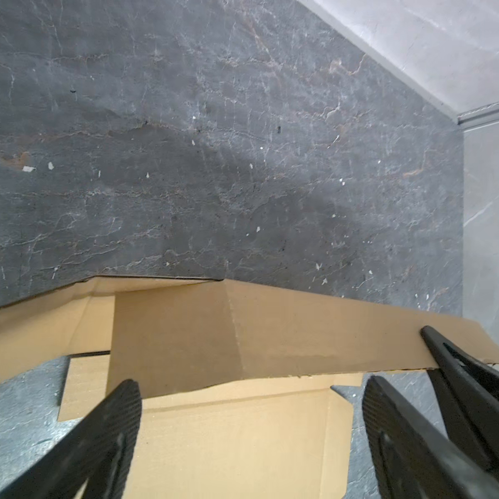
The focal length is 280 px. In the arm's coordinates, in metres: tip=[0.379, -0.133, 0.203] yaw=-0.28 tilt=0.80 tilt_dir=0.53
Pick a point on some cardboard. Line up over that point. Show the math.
Cardboard: pixel (255, 319)
Going straight down, the gripper lands at: (230, 381)
Offset right in the picture ~ 0.019 m
Offset up in the picture ~ 0.019 m
Picture right, in the arm's axes = (cos(yaw), sin(yaw)) = (cos(-0.28), sin(-0.28)) = (0.961, -0.276)
Picture up, in the arm's axes = (-sin(yaw), cos(yaw)) = (0.276, 0.961)
Move = offset right * picture right + offset up * picture up = 0.019 * (0.961, -0.276) + 0.019 * (0.276, 0.961) = (0.024, 0.013) m
New position = tip + move = (0.379, -0.133) + (0.024, 0.013) = (0.403, -0.120) m
Length of the move = sqrt(0.024**2 + 0.013**2) = 0.027 m
Lined up already (within 0.02 m)? 0.027 >= 0.02, so no
